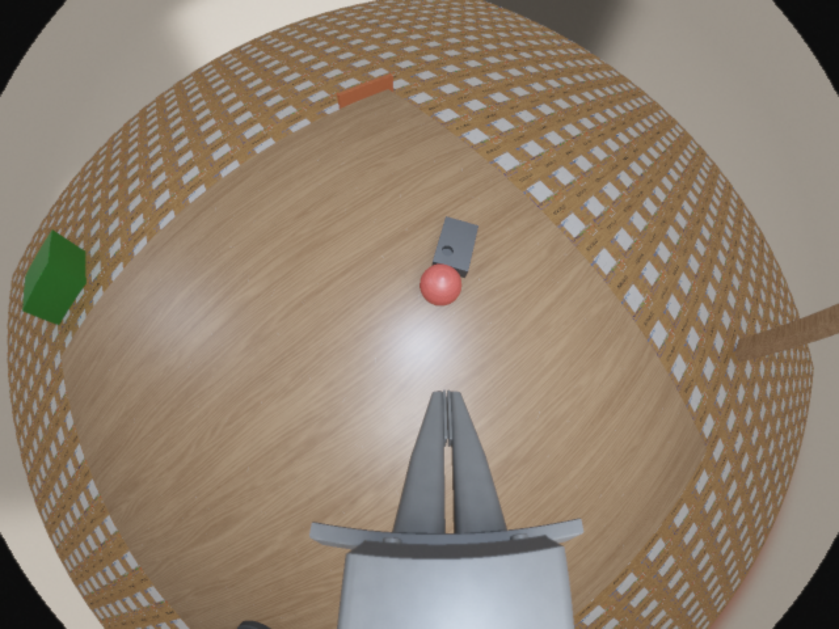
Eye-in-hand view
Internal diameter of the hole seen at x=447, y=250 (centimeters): 1.7
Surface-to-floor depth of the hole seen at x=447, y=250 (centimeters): 0.9
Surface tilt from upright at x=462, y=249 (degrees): 90
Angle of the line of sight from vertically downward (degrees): 16
